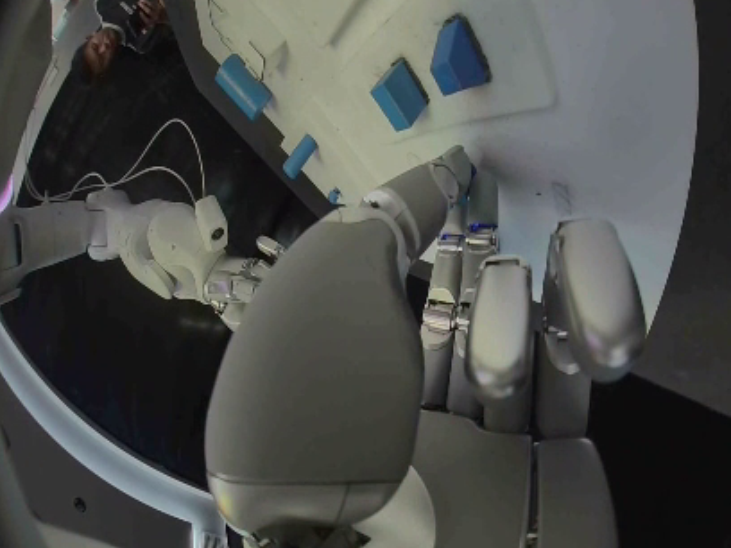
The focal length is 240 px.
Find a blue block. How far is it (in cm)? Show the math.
Location: (398, 92)
Opposite edges: (385, 74), (415, 118)
Size in the image = √((415 - 385)² + (118 - 74)²) = 53 px
Actual size ≈ 2.1 cm
Depth = focal length × actual size / size in the image = 240 × 2.1 / 53 = 9.5 cm
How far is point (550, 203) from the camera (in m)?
0.114
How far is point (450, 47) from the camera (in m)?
0.069
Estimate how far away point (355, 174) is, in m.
0.244
